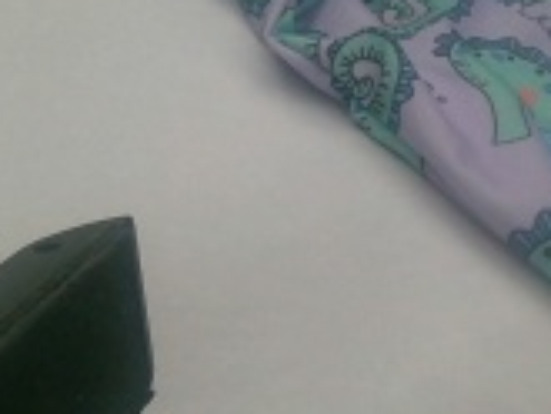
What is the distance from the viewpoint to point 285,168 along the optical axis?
19.2 centimetres

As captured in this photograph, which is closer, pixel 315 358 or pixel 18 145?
pixel 315 358

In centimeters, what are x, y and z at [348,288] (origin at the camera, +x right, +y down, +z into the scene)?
(1.7, 1.9, 16.4)

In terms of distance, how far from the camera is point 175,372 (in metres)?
0.149

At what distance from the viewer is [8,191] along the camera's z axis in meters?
0.182

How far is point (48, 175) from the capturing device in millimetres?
186

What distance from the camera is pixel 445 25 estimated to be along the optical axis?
0.752ft

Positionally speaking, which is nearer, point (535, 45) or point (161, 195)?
point (161, 195)

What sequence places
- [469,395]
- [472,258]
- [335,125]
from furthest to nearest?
[335,125] → [472,258] → [469,395]

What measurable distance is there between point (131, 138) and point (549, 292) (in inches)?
4.42

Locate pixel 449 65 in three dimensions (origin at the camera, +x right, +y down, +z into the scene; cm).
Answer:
(5.1, -4.2, 21.0)

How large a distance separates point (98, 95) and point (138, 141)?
2.2cm

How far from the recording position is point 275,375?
0.148m

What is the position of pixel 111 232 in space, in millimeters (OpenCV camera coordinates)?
(-18, 3, 90)

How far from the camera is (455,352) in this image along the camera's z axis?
152 millimetres

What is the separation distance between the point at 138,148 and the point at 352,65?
60 millimetres

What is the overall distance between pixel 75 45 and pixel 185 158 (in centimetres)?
5.9

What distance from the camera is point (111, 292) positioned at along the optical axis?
87 mm

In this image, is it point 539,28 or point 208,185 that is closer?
point 208,185

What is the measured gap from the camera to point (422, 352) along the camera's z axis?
0.152 m

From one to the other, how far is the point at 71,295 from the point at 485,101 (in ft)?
0.478

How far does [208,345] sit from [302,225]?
0.040 m

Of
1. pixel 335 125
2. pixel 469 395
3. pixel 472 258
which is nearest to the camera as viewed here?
pixel 469 395
